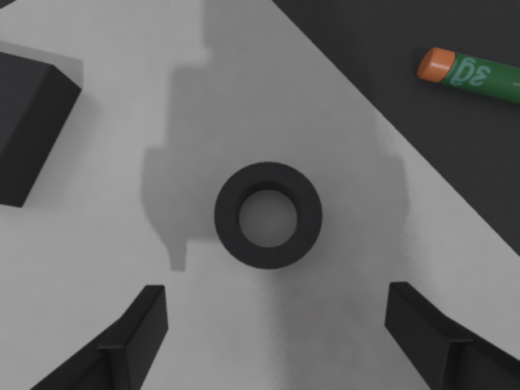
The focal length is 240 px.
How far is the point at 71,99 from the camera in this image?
150 mm

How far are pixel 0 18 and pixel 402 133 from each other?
28.5 centimetres

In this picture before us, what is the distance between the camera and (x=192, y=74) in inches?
6.10

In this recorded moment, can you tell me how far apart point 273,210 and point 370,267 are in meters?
0.06

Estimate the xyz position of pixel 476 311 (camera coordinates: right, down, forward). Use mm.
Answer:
(106, 58, 118)

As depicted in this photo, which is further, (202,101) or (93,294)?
(202,101)

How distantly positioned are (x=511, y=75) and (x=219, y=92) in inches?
6.43

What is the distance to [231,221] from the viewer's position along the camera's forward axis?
4.47 inches

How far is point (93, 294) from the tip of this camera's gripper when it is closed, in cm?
9.9

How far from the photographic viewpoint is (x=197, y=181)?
0.14m

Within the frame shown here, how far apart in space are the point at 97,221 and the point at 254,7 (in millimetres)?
172

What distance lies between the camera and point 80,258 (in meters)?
0.13

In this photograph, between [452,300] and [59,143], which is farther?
[59,143]

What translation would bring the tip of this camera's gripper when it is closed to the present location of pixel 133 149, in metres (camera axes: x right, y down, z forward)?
(-0.084, -0.073, 0.045)

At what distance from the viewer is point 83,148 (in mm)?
146

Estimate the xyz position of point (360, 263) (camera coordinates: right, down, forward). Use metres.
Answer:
(0.052, 0.036, 0.125)

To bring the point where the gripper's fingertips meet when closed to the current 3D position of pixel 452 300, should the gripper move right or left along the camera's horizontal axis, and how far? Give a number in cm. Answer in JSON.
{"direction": "right", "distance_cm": 8.9}

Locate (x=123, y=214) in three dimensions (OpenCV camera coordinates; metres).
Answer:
(-0.077, 0.011, 0.136)

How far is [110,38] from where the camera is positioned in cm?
16.4

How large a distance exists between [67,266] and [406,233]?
0.603 ft

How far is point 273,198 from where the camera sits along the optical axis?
13.5 centimetres

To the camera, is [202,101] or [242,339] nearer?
[242,339]

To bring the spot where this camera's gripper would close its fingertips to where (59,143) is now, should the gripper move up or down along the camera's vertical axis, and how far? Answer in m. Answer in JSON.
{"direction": "up", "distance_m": 0.078}

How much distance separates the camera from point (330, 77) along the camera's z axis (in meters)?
0.15

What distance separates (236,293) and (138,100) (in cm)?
13.2
